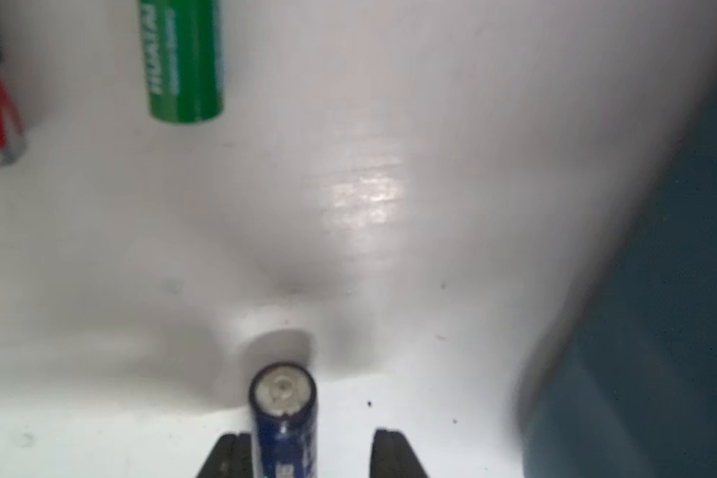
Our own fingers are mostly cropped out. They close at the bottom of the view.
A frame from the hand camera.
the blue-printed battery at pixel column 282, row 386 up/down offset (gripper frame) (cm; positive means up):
1.2
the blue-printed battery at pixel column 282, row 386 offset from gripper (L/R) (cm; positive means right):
-0.7
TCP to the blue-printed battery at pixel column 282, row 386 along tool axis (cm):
0.5
